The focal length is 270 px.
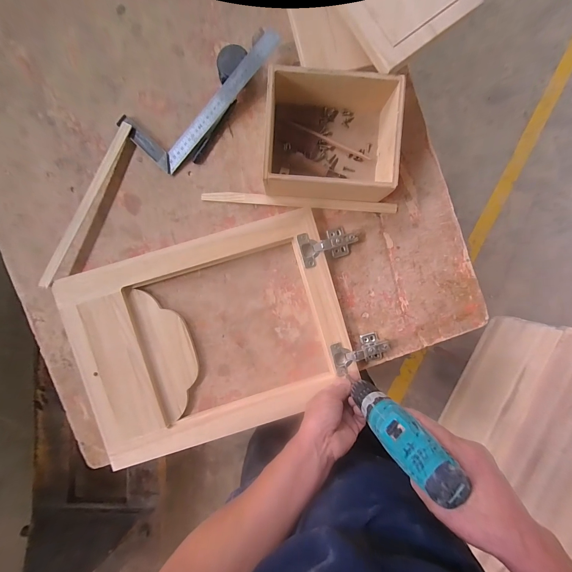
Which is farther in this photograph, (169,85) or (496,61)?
(496,61)

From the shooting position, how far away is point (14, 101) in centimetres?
47.4

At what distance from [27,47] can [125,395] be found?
0.642 metres

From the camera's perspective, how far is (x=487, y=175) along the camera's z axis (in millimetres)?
1279

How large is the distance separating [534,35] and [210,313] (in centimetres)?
190.3

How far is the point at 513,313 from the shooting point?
52.72 inches

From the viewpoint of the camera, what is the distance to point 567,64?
121.9 cm

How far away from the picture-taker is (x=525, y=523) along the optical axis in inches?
10.02

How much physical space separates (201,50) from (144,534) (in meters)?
1.677

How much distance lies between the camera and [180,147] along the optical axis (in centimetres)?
48.0

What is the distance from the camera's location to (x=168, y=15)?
0.479 metres

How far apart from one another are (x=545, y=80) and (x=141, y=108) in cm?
173.5

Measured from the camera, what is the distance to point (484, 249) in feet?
4.298

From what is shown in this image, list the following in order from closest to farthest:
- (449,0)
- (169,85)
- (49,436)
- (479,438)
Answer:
(449,0), (169,85), (479,438), (49,436)

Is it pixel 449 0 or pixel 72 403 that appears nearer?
pixel 449 0

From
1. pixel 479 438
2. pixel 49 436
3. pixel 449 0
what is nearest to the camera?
pixel 449 0

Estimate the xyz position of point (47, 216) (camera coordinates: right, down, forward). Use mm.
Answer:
(-438, -127, 494)

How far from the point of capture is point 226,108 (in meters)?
0.476

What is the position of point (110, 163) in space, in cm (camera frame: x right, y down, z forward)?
(-31.3, -21.8, 48.1)

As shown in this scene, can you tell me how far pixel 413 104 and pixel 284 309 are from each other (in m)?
0.443

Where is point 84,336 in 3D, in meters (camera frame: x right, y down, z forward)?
(-0.357, 0.090, 0.478)

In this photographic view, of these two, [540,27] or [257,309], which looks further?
[540,27]

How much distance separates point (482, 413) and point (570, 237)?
0.996 metres
